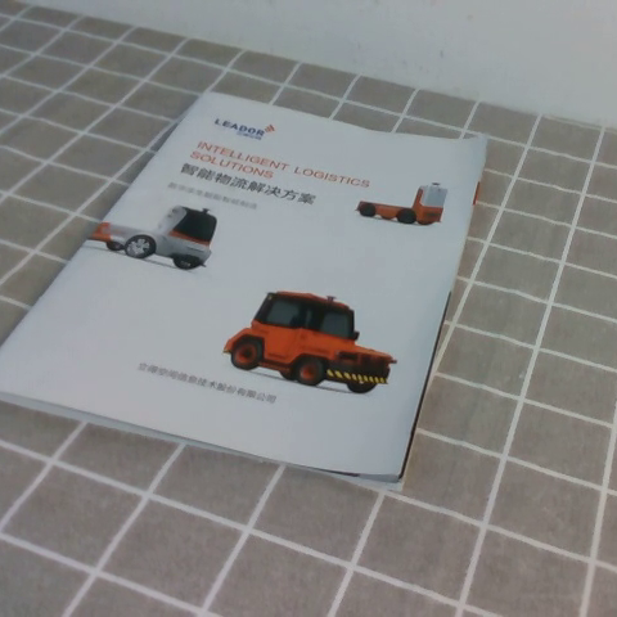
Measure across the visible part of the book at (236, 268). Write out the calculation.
Physical size ≈ 22.0 cm
Endpoints: (90, 237), (445, 313)
Apparent size = √((445 - 90)² + (313 - 237)²) = 363 px
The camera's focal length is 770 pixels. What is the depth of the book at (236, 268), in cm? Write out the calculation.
Distance = focal length · physical size / apparent size = 770 · 22.0 / 363 = 46.7 cm
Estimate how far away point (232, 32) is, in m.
0.640
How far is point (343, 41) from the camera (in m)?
0.616
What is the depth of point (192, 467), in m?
0.363
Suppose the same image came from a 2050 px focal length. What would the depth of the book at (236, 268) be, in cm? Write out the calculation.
Distance = focal length · physical size / apparent size = 2050 · 22.0 / 363 = 124.2 cm
